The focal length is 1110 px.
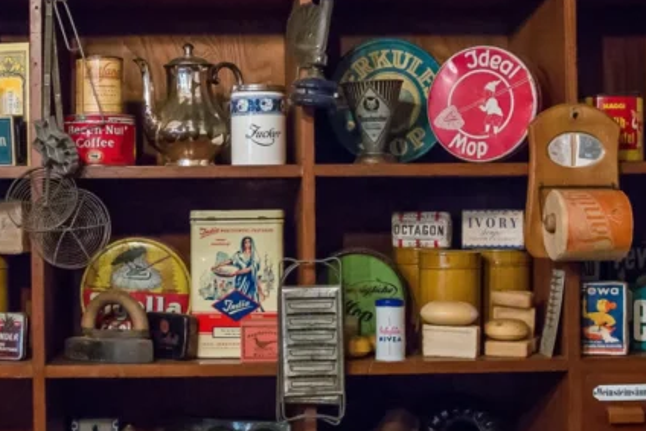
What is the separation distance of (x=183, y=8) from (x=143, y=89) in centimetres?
24

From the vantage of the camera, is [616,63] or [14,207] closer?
[14,207]

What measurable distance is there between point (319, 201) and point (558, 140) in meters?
0.67

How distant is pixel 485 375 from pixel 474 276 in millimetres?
400

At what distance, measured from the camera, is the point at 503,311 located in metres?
2.72

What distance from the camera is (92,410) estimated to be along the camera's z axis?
9.50 feet

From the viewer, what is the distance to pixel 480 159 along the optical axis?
271 centimetres

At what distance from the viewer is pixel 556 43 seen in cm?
270

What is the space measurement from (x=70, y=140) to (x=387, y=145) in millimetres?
796

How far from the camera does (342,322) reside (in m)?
2.59

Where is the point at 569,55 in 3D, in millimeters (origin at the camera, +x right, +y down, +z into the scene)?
(560, -371, 2639)

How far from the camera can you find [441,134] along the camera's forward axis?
107 inches

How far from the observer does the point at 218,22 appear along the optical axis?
296 cm

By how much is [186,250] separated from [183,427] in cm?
46

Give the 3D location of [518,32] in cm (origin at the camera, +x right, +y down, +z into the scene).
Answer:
(51, -49, 302)

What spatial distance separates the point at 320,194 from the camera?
2.96m

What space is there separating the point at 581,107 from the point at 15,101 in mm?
1324

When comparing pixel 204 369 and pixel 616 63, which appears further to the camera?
pixel 616 63

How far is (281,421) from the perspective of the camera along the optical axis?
8.79ft

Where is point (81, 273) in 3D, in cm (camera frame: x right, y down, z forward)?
(-64, 15, 290)
